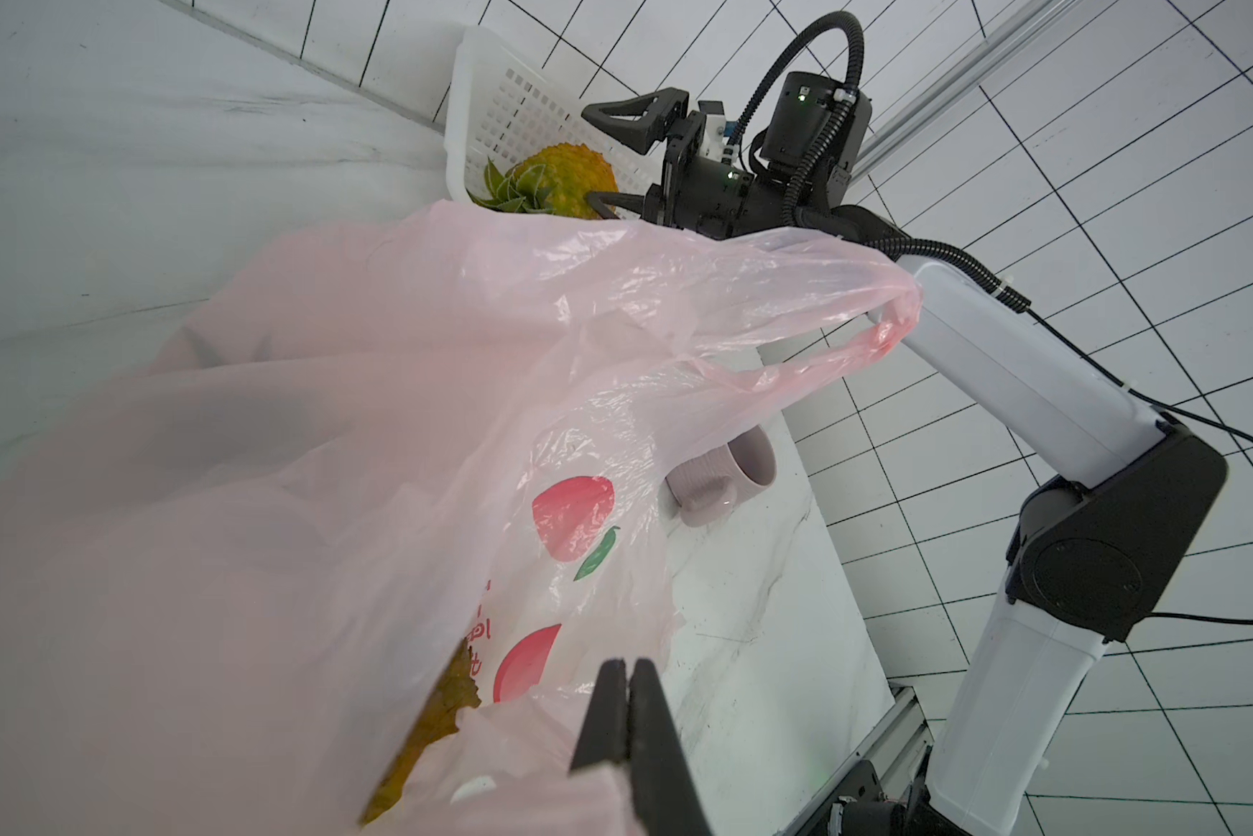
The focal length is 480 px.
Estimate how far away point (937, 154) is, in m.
0.722
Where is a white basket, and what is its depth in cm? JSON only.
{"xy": [512, 112], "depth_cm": 53.5}
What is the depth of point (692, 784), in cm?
6.4
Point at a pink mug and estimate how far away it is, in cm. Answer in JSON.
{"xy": [723, 478], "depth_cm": 48.7}
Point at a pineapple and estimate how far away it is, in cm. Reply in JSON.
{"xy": [550, 181], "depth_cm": 46.8}
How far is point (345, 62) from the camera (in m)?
0.479
